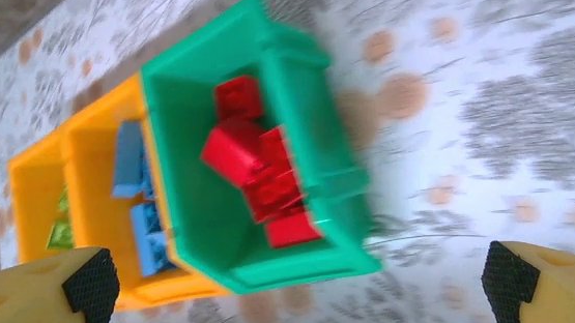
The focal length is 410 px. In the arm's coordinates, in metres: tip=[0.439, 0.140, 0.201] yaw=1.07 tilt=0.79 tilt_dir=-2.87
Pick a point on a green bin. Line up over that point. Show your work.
Green bin: pixel (303, 265)
Going straight down, the gripper lands at: (472, 189)
Error right in the image ~ -0.096 m
Error up in the image ~ -0.049 m
Image right, in the arm's axes = (cos(yaw), sin(yaw)) = (cos(1.07), sin(1.07)) = (0.480, 0.877)
Image up, in the arm's axes = (-sin(yaw), cos(yaw)) = (-0.877, 0.480)
Move = error right * image right + error up * image up = -0.096 * (0.480, 0.877) + (-0.049) * (-0.877, 0.480) = (-0.003, -0.108) m
New position = tip + move = (0.439, 0.140) + (-0.003, -0.108) = (0.436, 0.032) m
Length of the move = sqrt((-0.003)**2 + (-0.108)**2) = 0.108 m
Lined up before the move (within 0.02 m)? 0.108 >= 0.02, so no
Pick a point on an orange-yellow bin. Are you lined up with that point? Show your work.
Orange-yellow bin: pixel (85, 141)
Going straight down, the gripper lands at: (472, 189)
Error right in the image ~ -0.312 m
Error up in the image ~ 0.035 m
Image right, in the arm's axes = (cos(yaw), sin(yaw)) = (cos(1.07), sin(1.07)) = (0.480, 0.877)
Image up, in the arm's axes = (-sin(yaw), cos(yaw)) = (-0.877, 0.480)
Move = error right * image right + error up * image up = -0.312 * (0.480, 0.877) + 0.035 * (-0.877, 0.480) = (-0.180, -0.257) m
New position = tip + move = (0.439, 0.140) + (-0.180, -0.257) = (0.259, -0.117) m
Length of the move = sqrt((-0.180)**2 + (-0.257)**2) = 0.314 m
Lined up (within 0.02 m)? 0.314 >= 0.02, so no
